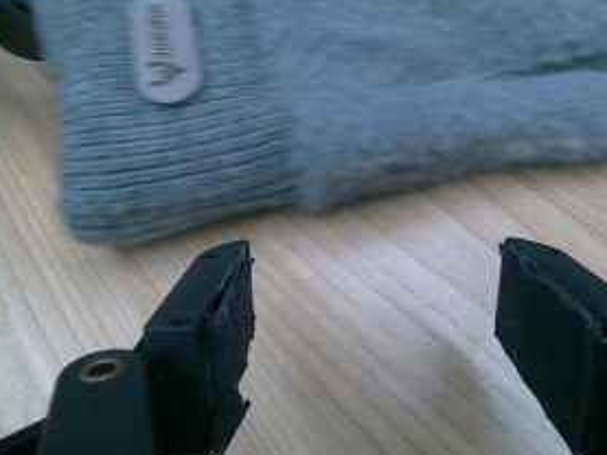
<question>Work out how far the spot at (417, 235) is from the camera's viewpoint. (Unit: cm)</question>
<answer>13.7 cm</answer>
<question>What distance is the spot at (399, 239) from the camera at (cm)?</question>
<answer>13.6 cm</answer>
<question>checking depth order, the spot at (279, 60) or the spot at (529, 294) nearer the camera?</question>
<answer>the spot at (529, 294)</answer>
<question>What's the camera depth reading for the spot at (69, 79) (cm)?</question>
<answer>12.8 cm</answer>
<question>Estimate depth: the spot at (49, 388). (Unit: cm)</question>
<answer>12.4 cm</answer>
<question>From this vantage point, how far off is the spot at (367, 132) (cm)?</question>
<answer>12.4 cm</answer>
